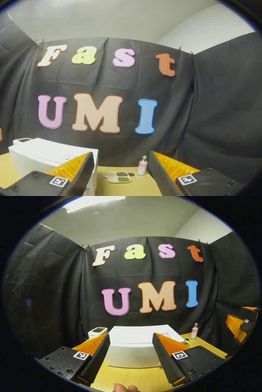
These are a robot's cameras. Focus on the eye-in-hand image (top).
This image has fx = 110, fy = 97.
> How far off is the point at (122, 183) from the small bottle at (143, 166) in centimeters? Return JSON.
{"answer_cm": 21.3}
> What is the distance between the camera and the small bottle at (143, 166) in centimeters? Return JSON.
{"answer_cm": 63.9}
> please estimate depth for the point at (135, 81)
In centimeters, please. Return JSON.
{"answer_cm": 88.6}
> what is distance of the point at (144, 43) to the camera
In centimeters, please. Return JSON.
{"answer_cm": 99.0}
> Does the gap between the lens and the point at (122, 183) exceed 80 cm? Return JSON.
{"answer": false}
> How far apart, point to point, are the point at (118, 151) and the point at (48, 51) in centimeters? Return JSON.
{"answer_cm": 126.1}
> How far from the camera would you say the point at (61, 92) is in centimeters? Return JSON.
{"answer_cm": 75.8}
